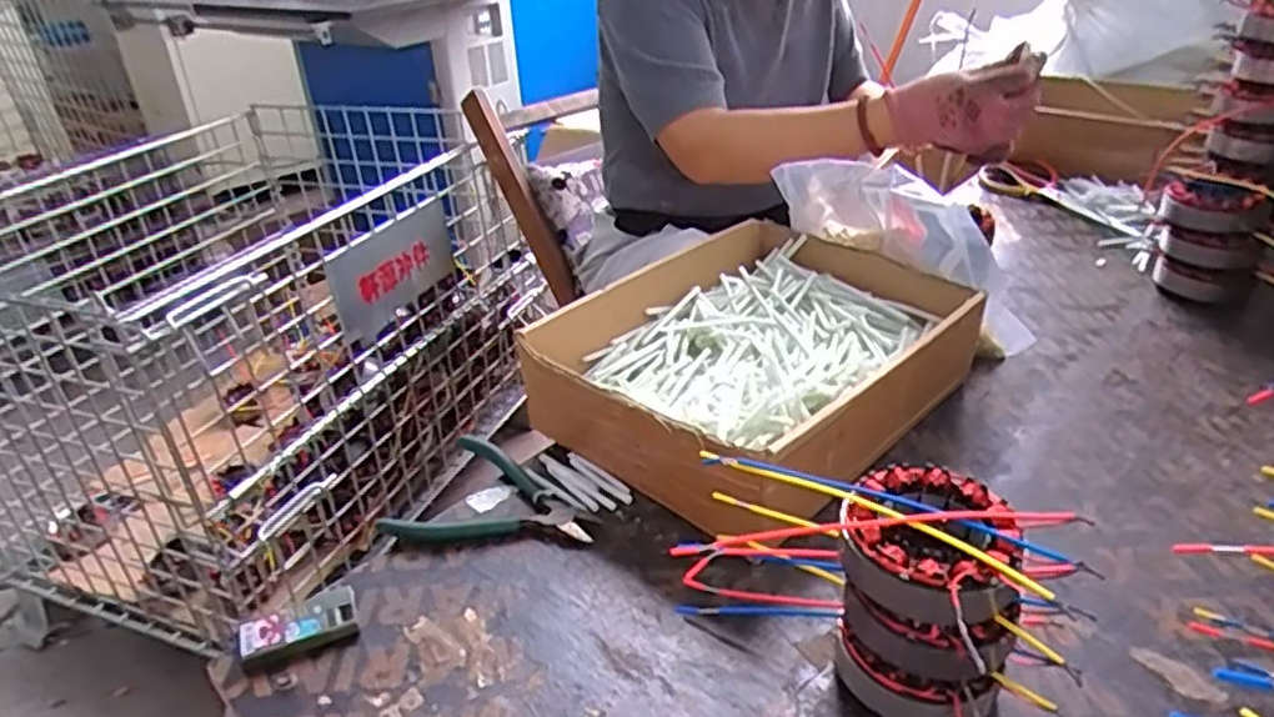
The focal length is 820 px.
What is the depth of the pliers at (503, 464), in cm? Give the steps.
Edges: (375, 525), (581, 525)
Actual size across the view ≈ 14.7 cm
Size in pixels = 581 - 375 = 206 px
Depth = focal length * actual size / size in pixels = 820 * 14.7 / 206 = 58.5 cm
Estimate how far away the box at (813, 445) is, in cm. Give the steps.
Edges: (587, 460), (957, 284)
Actual size across the view ≈ 34.2 cm
Size in pixels = sqrt((957 - 587)^2 + (460 - 284)^2) = 410 px
Depth = focal length * actual size / size in pixels = 820 * 34.2 / 410 = 68.4 cm
